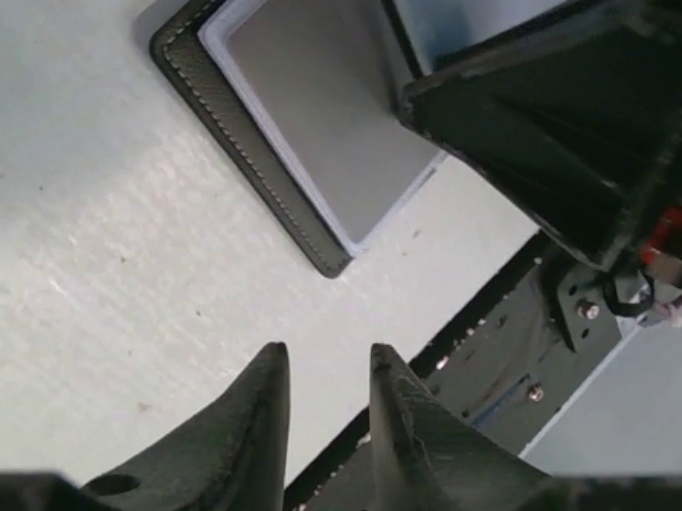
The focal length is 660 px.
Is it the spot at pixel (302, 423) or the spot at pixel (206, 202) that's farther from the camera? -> The spot at pixel (302, 423).
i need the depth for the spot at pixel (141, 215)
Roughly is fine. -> 187 mm.
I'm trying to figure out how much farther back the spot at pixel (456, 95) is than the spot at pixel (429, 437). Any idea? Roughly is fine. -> 103 mm.
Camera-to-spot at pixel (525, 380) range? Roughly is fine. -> 344 mm.
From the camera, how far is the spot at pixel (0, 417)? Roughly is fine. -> 186 mm.
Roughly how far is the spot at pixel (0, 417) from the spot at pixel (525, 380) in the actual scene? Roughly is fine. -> 252 mm.
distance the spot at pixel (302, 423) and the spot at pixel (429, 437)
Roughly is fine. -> 182 mm.
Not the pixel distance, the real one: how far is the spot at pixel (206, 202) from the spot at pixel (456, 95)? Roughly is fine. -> 80 mm.
